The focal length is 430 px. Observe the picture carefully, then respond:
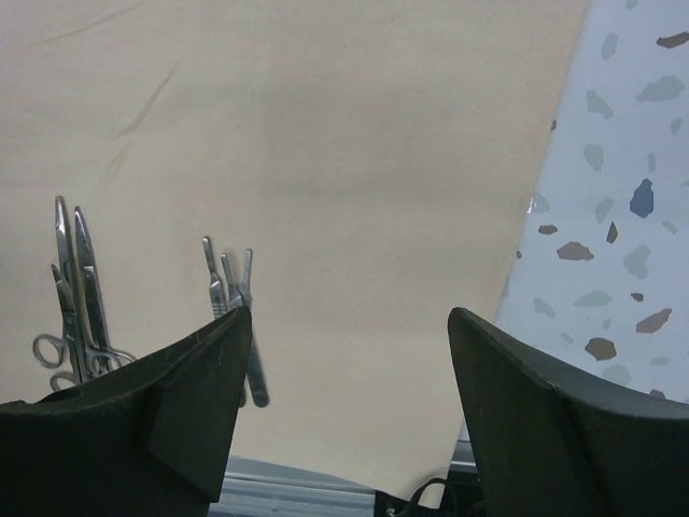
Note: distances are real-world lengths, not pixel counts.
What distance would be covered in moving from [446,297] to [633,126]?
134mm

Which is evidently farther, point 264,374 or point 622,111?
point 264,374

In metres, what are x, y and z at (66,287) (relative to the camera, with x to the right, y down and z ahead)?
(-0.194, 0.015, 0.284)

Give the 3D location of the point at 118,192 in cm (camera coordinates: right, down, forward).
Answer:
(-14.1, -4.4, 25.3)

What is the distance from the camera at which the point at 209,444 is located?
0.343ft

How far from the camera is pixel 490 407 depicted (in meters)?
0.103

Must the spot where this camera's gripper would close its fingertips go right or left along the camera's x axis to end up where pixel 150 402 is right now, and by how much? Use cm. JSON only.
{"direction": "left", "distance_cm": 3.5}

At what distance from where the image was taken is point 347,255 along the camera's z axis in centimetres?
25.7

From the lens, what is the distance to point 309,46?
211 millimetres

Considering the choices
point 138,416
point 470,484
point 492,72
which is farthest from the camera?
point 470,484

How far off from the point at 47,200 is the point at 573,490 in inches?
12.02

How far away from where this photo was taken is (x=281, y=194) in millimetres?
245

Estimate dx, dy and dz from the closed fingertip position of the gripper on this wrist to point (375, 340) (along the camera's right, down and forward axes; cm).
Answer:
(1.6, 3.2, 13.2)

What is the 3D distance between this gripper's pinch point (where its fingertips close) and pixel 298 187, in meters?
0.115

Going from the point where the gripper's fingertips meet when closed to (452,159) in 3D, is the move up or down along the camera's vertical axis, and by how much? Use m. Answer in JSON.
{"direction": "up", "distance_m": 0.075}

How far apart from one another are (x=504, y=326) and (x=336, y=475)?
7.08 inches

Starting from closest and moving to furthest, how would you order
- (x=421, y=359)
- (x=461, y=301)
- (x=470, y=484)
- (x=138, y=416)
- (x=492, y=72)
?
(x=138, y=416)
(x=492, y=72)
(x=461, y=301)
(x=421, y=359)
(x=470, y=484)

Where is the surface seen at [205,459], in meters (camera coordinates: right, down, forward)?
(-0.036, 0.047, 0.102)

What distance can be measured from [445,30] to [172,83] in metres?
0.143

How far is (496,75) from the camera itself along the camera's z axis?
0.209m

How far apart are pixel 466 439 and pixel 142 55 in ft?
1.060

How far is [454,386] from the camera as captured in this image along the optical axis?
0.951ft

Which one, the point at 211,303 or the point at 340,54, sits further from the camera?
the point at 211,303

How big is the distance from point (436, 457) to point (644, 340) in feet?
0.538

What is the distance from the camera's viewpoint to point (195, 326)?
29.0 centimetres

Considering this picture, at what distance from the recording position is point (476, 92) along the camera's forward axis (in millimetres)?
213

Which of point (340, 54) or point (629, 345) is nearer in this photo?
point (340, 54)
